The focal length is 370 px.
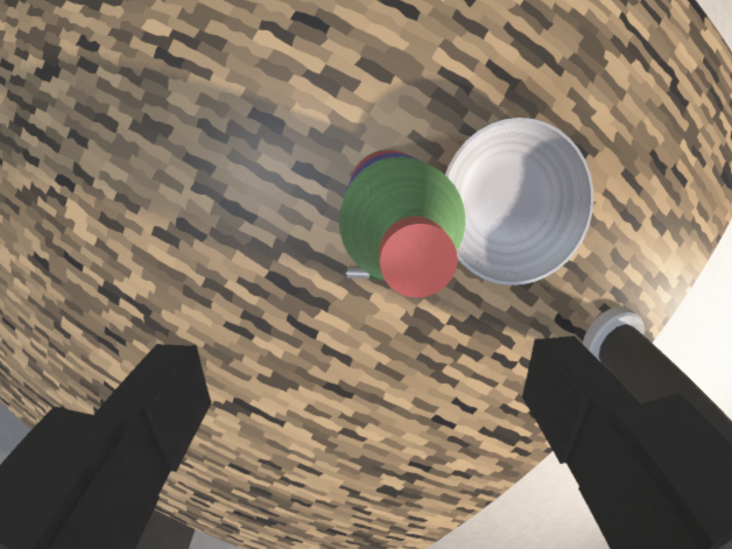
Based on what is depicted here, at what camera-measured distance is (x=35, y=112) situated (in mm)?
289

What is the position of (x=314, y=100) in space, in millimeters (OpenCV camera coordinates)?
(-46, -155, 305)

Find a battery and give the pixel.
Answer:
[358,273]

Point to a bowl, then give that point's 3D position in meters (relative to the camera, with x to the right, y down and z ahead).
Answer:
(521,201), at (0.151, -0.071, 0.333)

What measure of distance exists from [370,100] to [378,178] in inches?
6.47

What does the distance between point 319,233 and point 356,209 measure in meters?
0.172

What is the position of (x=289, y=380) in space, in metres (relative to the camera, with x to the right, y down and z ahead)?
(-0.089, 0.123, 0.413)

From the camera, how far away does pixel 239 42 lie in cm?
28.2

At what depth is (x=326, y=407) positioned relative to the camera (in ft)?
1.403

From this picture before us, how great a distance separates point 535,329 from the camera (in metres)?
0.390

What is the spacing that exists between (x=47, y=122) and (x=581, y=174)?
581mm

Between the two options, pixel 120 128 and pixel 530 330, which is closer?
pixel 120 128

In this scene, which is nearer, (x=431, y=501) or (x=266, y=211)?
(x=266, y=211)

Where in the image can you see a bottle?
[409, 240]

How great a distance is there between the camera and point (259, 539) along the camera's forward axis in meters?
0.561

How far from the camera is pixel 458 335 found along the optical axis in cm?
39.1

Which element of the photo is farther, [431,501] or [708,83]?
[431,501]

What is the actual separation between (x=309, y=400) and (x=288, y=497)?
0.219 metres

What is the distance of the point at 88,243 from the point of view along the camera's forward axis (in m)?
0.350

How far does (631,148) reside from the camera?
31.3 centimetres
